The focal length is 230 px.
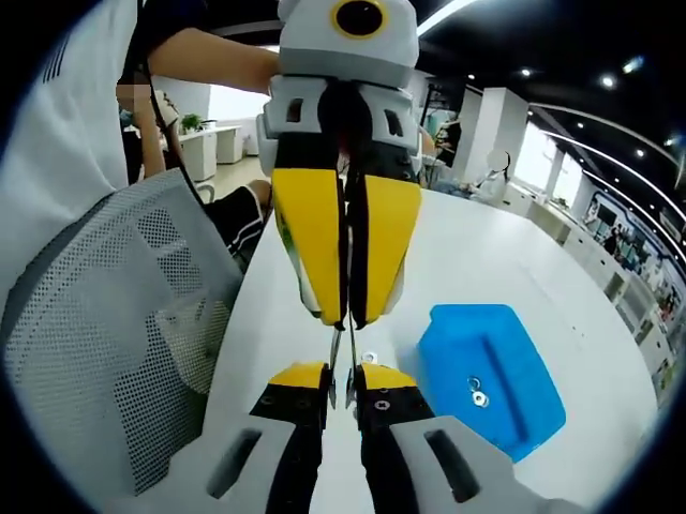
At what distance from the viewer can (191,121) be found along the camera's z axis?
240.4cm

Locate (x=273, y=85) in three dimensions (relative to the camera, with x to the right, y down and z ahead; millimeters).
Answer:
(-38, -95, 90)

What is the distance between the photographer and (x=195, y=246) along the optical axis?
221 millimetres

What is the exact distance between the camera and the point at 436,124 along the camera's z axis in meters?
1.68

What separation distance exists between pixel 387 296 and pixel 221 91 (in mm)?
5312

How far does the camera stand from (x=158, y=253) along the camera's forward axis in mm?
175

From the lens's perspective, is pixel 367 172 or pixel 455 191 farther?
pixel 455 191

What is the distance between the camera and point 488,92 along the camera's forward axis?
9.157ft

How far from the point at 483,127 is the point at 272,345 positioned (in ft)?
15.89

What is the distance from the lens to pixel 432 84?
145.3 cm

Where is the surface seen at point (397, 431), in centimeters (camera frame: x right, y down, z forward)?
(1.5, 4.9, 5.1)

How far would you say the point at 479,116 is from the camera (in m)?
3.21

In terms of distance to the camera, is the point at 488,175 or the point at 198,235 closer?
the point at 198,235

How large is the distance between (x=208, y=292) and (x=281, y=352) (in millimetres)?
121

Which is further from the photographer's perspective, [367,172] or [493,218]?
[493,218]

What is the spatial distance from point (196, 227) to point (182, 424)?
0.21 metres

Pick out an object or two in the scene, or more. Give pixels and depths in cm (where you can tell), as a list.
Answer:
- mesh chair (130,311)
- washer (370,357): 20.9 cm

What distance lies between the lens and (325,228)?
73 mm
